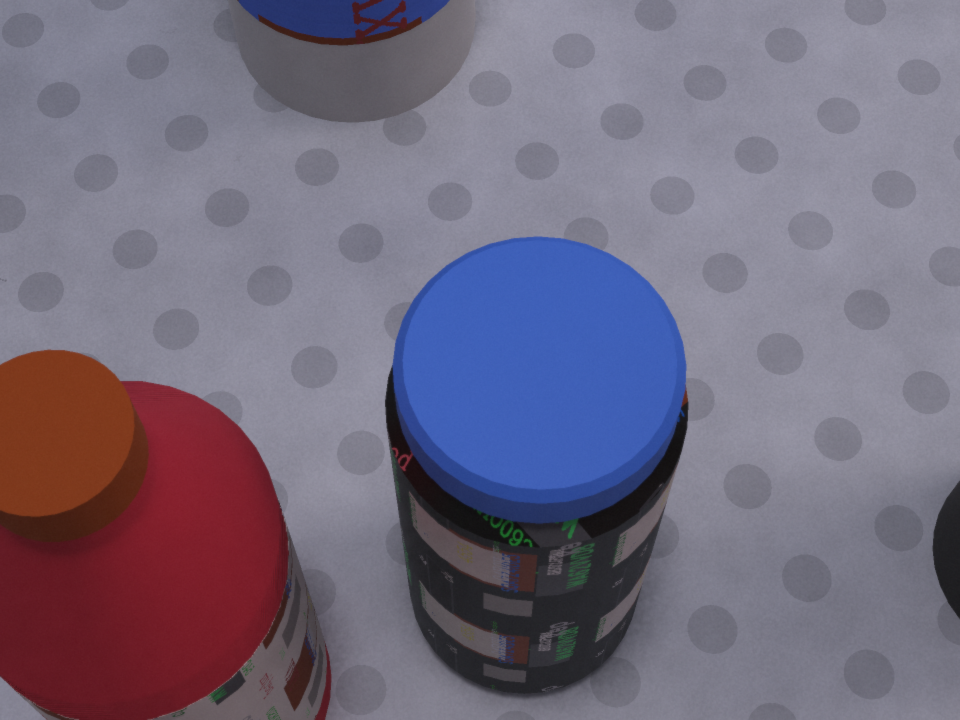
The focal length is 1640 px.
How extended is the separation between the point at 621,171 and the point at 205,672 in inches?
9.36

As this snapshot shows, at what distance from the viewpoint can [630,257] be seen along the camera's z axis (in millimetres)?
484

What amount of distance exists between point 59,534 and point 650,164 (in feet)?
0.884

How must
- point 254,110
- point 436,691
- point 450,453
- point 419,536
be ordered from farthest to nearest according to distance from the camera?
point 254,110 → point 436,691 → point 419,536 → point 450,453

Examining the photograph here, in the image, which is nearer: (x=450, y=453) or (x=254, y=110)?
(x=450, y=453)

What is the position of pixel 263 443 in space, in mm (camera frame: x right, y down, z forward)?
(-61, 23, 460)

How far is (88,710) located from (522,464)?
96 millimetres

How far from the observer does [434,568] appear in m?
0.357

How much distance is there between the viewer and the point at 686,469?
0.456 metres

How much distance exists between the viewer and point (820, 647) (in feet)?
1.426

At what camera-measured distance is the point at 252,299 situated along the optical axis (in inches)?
18.85

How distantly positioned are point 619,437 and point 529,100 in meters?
0.225

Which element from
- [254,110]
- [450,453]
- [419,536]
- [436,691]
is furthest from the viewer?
[254,110]

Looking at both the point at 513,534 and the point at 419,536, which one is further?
the point at 419,536

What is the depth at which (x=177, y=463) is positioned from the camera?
299mm

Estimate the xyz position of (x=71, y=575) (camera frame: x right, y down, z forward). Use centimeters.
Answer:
(-7.2, 3.8, 28.8)

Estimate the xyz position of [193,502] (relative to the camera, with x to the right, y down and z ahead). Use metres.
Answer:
(-0.052, 0.026, 0.299)

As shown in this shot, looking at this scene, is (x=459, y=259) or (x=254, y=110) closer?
(x=459, y=259)

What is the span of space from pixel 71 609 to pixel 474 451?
0.255 feet

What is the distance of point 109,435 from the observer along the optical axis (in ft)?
0.892

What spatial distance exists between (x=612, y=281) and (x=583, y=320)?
0.034ft

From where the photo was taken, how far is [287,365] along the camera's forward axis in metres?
0.470

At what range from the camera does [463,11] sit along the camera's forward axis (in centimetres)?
49.1
